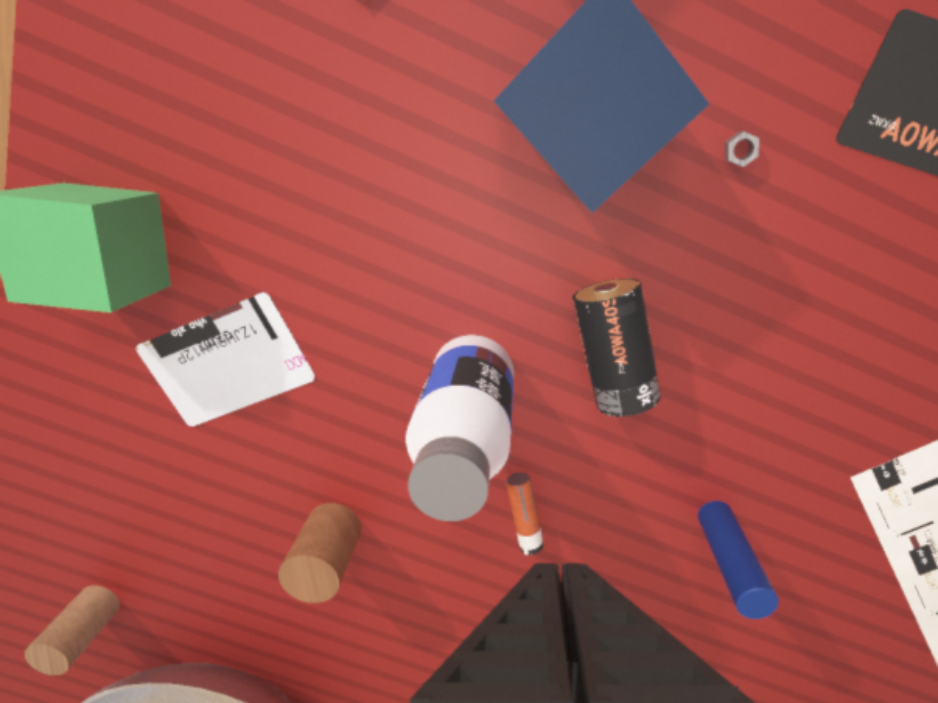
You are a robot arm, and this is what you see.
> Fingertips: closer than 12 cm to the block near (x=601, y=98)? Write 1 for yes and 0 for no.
0
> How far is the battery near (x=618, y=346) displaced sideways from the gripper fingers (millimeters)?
Roughly 38 mm right for the battery near (x=618, y=346).
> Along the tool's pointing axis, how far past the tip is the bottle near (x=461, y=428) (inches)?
About 3.6 in.
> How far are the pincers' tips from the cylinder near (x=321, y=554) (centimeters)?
My estimate: 21.4 cm.
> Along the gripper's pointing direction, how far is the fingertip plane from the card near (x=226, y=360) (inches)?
7.2 in.
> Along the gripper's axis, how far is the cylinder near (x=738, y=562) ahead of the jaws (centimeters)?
Something like 12.6 cm.
